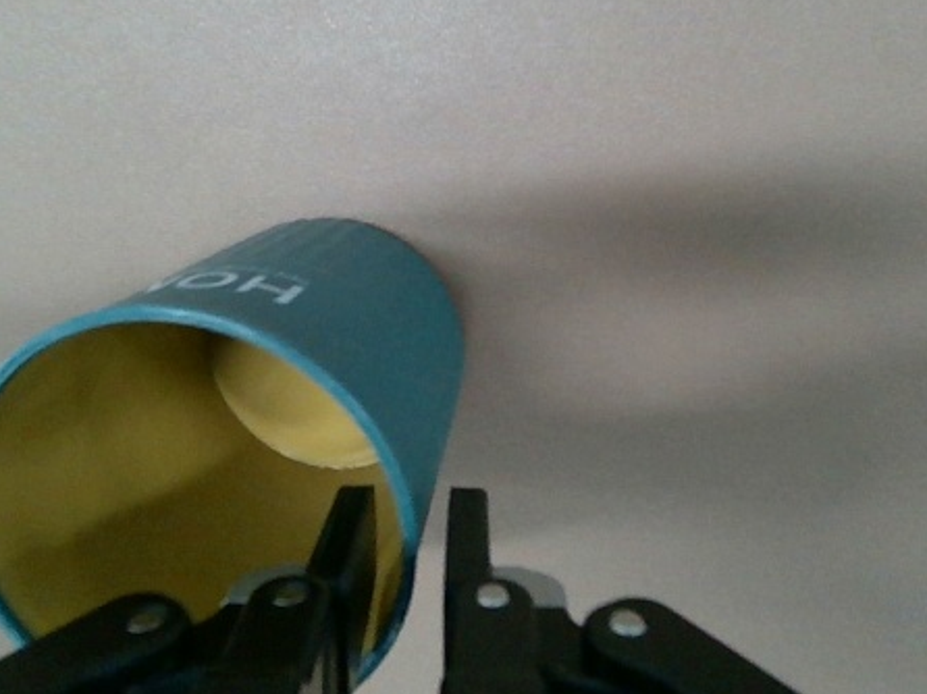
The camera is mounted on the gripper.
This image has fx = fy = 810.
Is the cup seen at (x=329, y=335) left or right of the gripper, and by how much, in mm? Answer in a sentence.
Measured sideways from the fingers, the position of the cup seen at (x=329, y=335) is 14 millimetres to the left.
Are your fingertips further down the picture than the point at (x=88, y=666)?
No.
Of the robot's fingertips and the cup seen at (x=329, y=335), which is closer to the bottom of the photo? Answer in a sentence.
The robot's fingertips are closer to the bottom edge than the cup seen at (x=329, y=335).
